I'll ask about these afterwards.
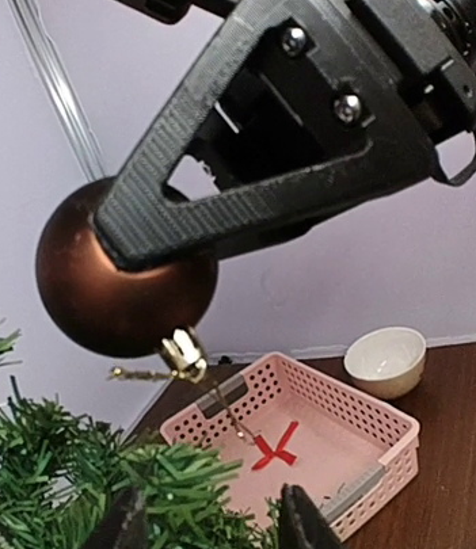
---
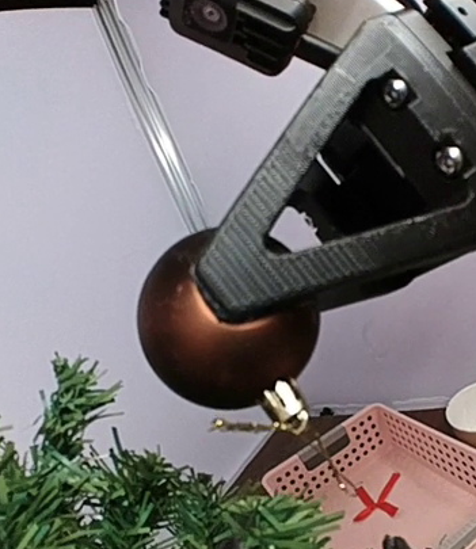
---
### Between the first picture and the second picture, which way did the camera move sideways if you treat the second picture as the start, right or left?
right

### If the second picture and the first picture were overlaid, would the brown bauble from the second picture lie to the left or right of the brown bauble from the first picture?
right

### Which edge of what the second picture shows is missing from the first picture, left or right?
left

